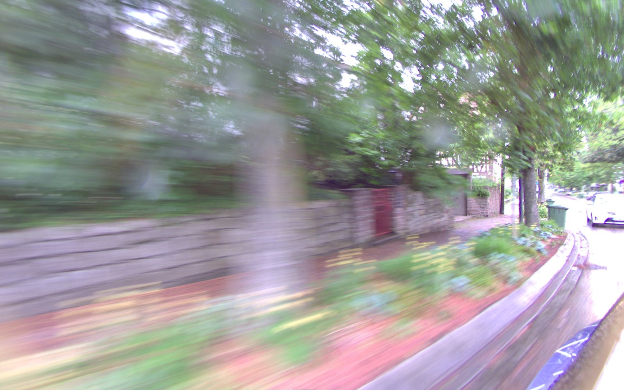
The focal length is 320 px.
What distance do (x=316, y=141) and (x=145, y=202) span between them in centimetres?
372

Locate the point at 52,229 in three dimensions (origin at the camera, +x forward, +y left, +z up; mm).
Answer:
(3957, 3136, -457)

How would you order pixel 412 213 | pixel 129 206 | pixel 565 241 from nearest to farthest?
1. pixel 129 206
2. pixel 565 241
3. pixel 412 213

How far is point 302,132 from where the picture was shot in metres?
6.83

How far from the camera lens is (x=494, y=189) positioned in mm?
20444

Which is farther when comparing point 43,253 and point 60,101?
point 43,253

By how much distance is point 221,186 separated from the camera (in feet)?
20.6

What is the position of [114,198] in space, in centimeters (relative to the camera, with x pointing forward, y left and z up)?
(498, 299, -10)

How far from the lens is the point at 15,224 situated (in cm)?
375

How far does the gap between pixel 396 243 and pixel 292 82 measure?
26.3ft

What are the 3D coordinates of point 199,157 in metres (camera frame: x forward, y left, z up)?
(1.80, 0.60, 0.18)

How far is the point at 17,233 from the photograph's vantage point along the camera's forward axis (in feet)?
12.2

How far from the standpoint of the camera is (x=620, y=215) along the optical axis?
14.0 metres

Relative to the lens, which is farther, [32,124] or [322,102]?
[322,102]

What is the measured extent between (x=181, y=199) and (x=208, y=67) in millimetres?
3902

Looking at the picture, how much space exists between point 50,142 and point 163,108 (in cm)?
68

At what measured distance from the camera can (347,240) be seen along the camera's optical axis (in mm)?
8086

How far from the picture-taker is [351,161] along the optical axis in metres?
11.5

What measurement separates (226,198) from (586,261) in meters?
7.98

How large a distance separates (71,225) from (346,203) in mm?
5833

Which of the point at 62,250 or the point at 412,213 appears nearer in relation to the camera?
the point at 62,250

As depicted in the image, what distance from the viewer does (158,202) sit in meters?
5.05

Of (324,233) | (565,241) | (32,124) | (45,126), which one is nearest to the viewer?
(45,126)
